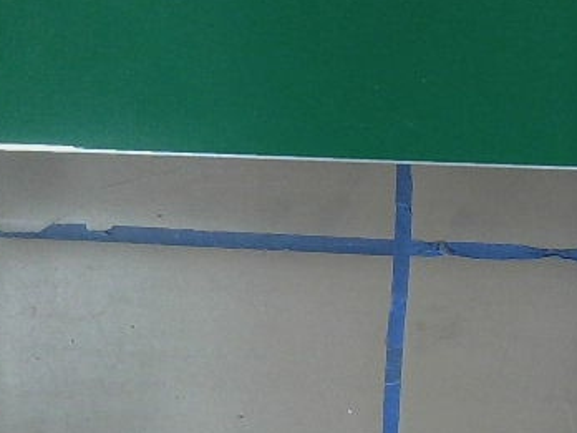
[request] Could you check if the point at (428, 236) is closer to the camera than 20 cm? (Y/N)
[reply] N
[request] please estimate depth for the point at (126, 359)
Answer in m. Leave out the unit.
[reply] 0.472
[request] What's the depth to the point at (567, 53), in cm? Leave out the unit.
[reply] 37.7
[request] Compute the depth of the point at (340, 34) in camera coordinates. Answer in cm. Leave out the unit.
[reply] 38.5
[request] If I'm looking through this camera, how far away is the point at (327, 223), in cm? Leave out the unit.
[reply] 46.1
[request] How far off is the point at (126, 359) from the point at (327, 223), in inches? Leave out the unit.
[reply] 5.8
